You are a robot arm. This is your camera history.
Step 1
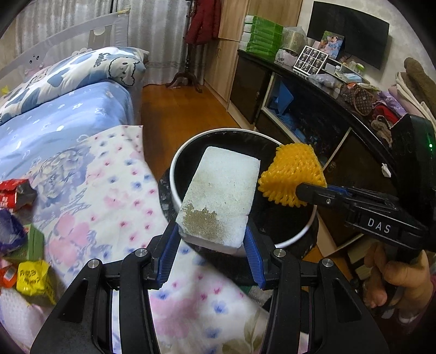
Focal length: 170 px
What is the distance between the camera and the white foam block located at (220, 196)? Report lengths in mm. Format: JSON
{"answer_mm": 116}
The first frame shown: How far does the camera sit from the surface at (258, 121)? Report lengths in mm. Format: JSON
{"answer_mm": 1128}
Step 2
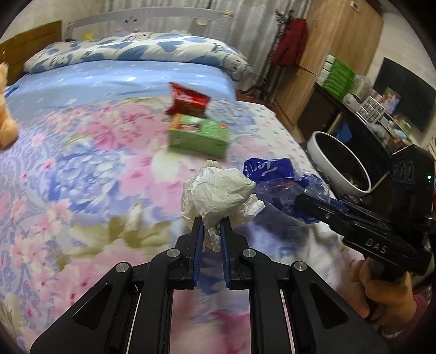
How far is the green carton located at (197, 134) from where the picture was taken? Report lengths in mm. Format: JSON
{"answer_mm": 222}
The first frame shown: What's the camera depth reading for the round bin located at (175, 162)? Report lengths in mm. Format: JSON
{"answer_mm": 207}
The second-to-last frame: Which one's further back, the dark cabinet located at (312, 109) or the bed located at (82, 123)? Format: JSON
{"answer": "dark cabinet"}
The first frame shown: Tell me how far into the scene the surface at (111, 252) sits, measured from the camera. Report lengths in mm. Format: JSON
{"answer_mm": 150}
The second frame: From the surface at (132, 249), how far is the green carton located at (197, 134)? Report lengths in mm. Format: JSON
{"answer_mm": 164}
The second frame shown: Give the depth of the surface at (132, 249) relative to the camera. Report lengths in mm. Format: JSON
{"answer_mm": 140}
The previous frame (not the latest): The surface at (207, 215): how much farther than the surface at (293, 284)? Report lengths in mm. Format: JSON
{"answer_mm": 55}
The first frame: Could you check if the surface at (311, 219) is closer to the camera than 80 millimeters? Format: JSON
{"answer": false}
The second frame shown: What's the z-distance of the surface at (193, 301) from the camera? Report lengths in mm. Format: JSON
{"answer_mm": 122}
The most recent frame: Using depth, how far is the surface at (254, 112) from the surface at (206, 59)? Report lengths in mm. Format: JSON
{"answer_mm": 602}
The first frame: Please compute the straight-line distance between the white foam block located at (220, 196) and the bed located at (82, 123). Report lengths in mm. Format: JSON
{"answer_mm": 449}
